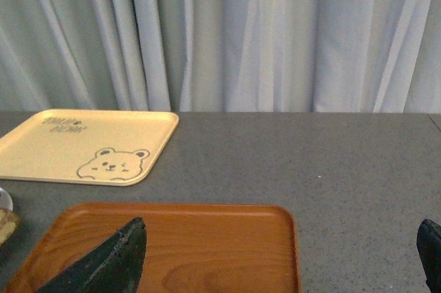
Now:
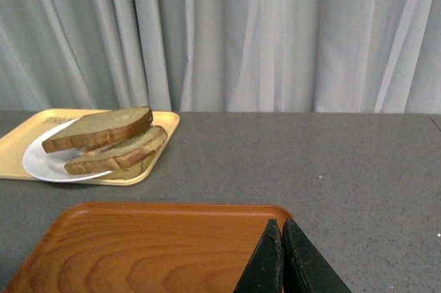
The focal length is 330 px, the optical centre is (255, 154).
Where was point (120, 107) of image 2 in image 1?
[119, 107]
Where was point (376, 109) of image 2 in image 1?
[375, 109]
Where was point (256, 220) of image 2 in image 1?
[255, 220]
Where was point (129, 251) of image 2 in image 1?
hidden
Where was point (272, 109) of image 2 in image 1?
[271, 109]
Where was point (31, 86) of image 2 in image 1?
[31, 87]
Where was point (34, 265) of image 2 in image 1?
[33, 265]
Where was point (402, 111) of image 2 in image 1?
[401, 110]
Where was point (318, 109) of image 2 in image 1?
[317, 109]
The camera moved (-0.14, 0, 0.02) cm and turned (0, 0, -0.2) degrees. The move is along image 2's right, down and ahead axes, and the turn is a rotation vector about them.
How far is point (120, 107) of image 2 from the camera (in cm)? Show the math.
Same point in image 1: (119, 107)
Lens distortion: small
With the camera's turn undone = (119, 107) rotated by (0, 0, 0.2) degrees = (119, 107)
Shift in x = 119 - 120 = -1 px, too small to triangulate
Depth ≈ 69.9 cm
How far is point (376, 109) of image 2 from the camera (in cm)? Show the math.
Same point in image 1: (375, 109)
Lens distortion: small
With the camera's turn undone = (375, 109) rotated by (0, 0, 0.2) degrees = (375, 109)
Shift in x = 375 - 376 = -1 px, too small to triangulate
Depth ≈ 66.3 cm
